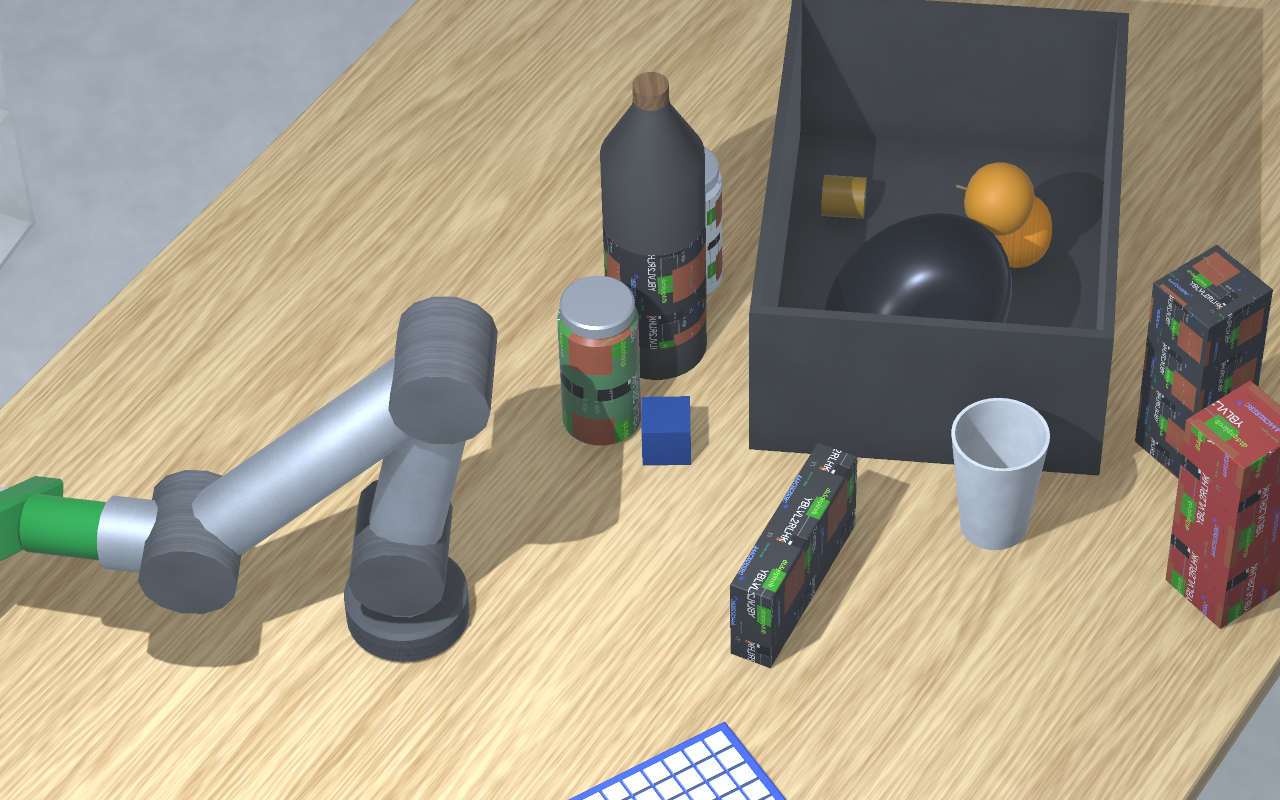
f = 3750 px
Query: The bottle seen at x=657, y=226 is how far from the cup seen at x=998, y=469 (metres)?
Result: ~0.35 m
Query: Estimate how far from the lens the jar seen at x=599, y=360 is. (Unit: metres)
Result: ~3.14 m
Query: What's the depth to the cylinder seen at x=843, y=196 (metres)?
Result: ~3.38 m
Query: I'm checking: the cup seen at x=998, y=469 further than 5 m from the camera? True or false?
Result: false
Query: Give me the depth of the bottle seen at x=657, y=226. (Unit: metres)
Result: ~3.14 m
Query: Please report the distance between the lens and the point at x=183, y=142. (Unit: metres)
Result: ~4.37 m
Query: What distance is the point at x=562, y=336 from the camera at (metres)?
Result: ~3.14 m
